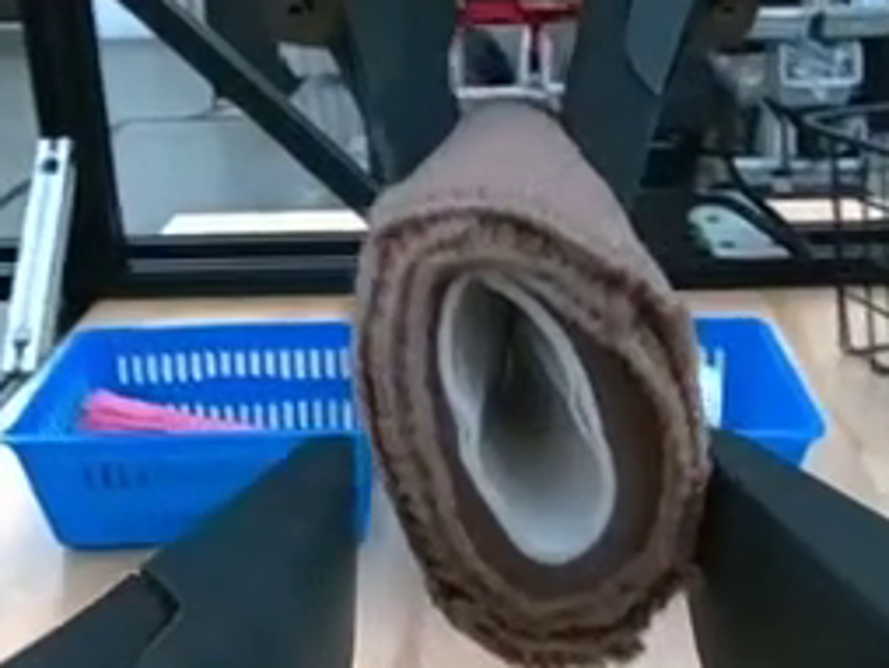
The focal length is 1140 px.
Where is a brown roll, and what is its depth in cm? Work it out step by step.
Pixel: (526, 330)
Edges: (363, 405), (694, 369)
Size in the image = √((694 - 363)² + (405 - 369)²) = 333 px
True size ≈ 2.7 cm
Depth = focal length × true size / size in the image = 1140 × 2.7 / 333 = 9.2 cm
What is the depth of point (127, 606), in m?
0.070
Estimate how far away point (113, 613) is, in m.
0.069
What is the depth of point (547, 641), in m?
0.088
